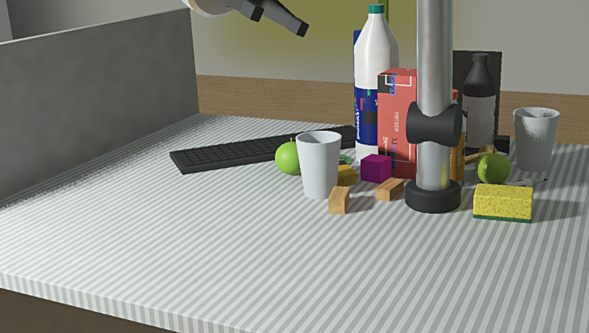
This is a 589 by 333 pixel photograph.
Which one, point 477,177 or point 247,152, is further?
point 247,152

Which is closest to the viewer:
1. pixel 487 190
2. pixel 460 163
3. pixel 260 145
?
pixel 487 190

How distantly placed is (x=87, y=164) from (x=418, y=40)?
775 millimetres

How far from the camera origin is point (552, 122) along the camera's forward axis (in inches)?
49.12

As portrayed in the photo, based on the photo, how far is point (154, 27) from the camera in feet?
5.376

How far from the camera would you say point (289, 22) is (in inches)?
23.49

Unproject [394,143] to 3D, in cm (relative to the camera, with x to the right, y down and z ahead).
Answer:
(18.7, -4.3, 127.1)

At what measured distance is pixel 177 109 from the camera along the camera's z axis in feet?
5.762

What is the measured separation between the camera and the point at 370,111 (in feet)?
4.371

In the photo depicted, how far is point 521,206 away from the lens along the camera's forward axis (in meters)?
1.060

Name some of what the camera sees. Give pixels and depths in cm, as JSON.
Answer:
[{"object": "bottle", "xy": [368, 65], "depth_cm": 130.5}, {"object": "cup", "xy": [535, 137], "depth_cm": 125.7}, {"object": "block", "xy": [339, 200], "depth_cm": 112.5}, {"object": "cap", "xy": [469, 173], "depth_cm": 124.5}]

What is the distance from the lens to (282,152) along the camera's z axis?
130.4cm

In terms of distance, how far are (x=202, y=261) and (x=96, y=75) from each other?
66.0 cm

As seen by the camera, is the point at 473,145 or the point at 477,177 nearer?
the point at 477,177

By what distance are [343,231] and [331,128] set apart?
1.776 feet

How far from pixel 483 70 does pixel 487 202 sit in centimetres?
38.0

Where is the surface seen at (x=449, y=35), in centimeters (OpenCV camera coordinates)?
(23.7, -20.1, 103.9)

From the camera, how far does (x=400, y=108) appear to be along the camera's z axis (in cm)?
124.4
